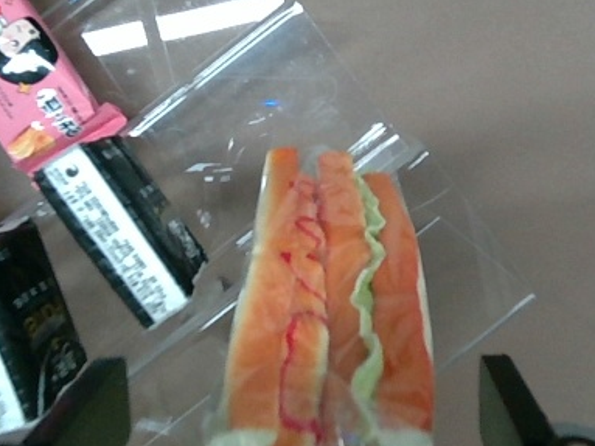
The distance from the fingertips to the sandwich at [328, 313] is 15 mm.
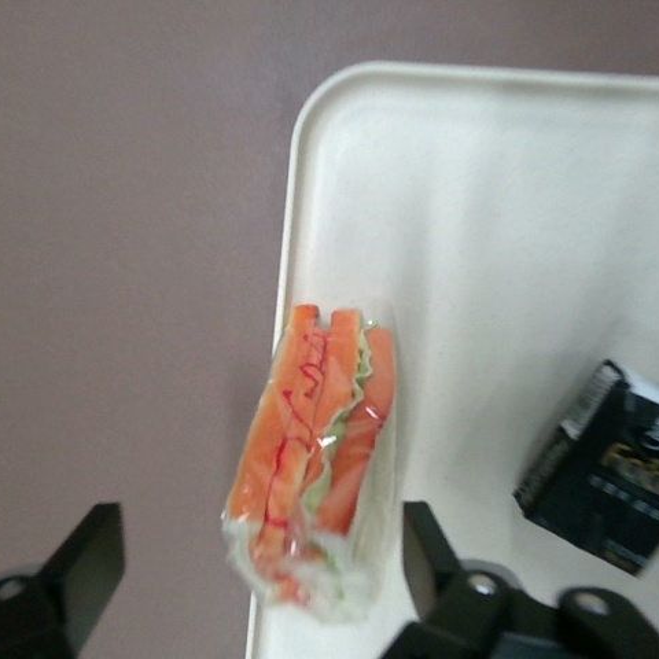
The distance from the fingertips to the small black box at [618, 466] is 140 mm.
